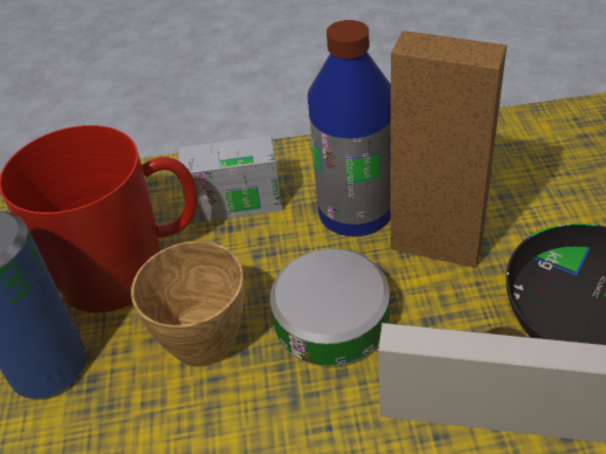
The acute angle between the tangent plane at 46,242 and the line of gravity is 2 degrees.
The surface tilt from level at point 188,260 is 83 degrees.
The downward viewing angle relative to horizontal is 45 degrees.
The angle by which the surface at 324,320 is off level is 0 degrees.
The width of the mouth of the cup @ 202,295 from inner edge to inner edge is 2.8 inches.
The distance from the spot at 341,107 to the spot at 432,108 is 2.8 inches.
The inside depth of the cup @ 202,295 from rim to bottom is 2.3 inches.
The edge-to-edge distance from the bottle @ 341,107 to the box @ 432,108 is 0.4 inches.
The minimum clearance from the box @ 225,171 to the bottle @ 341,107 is 1.2 inches.
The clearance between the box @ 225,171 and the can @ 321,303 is 3.2 inches.
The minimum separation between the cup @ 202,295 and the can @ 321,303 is 0.7 inches.
